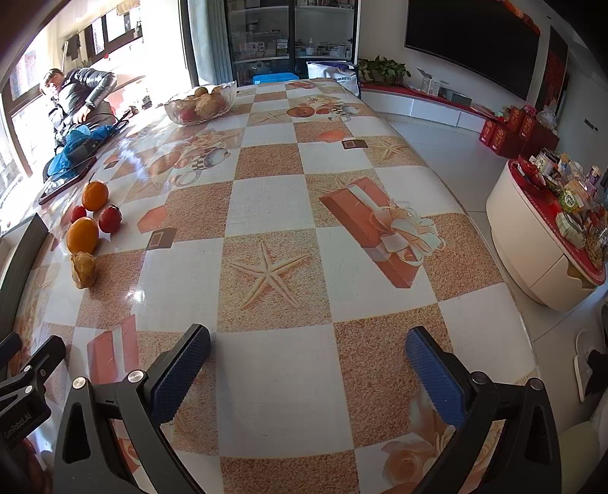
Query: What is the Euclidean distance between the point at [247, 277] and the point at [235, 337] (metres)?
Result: 0.037 metres
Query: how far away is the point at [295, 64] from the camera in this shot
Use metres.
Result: 1.277 metres
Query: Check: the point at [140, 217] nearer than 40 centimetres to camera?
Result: yes
